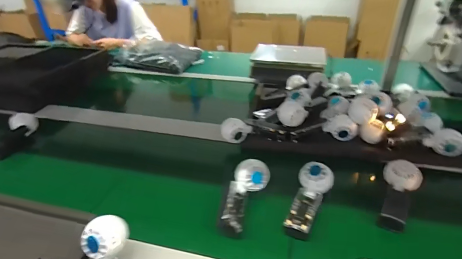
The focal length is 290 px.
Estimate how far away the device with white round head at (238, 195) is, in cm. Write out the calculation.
Endpoints: (261, 160), (225, 227)
True size ≈ 14.7 cm
Size in pixels = √((261 - 225)² + (227 - 160)²) = 76 px
Depth = focal length × true size / size in pixels = 290 × 14.7 / 76 = 56.1 cm
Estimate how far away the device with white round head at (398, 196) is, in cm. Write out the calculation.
Endpoints: (408, 160), (383, 227)
True size ≈ 14.3 cm
Size in pixels = √((408 - 383)² + (227 - 160)²) = 72 px
Depth = focal length × true size / size in pixels = 290 × 14.3 / 72 = 57.6 cm
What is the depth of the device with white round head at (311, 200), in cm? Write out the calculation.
Endpoints: (321, 162), (297, 238)
True size ≈ 15.6 cm
Size in pixels = √((321 - 297)² + (238 - 162)²) = 80 px
Depth = focal length × true size / size in pixels = 290 × 15.6 / 80 = 56.5 cm
